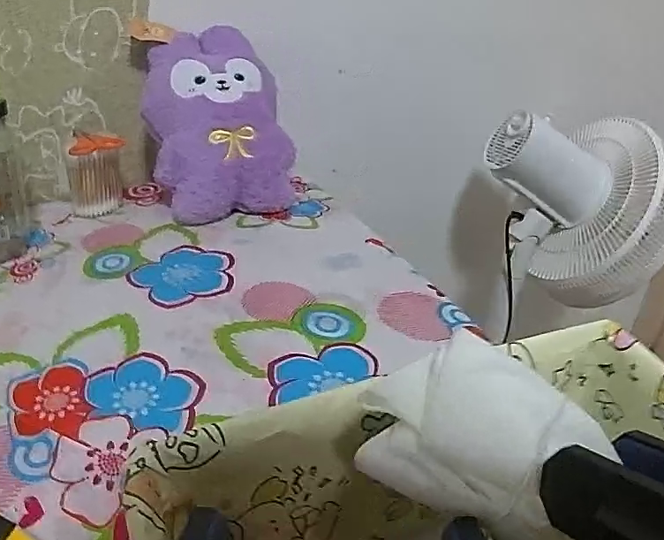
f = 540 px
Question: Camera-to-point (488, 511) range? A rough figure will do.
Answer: ~111 mm

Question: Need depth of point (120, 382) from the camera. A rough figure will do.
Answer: ~299 mm

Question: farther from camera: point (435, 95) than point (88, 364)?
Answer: Yes

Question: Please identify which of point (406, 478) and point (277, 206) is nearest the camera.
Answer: Point (406, 478)

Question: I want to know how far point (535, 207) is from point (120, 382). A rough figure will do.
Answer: ~573 mm

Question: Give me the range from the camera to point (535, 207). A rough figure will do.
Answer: ~687 mm

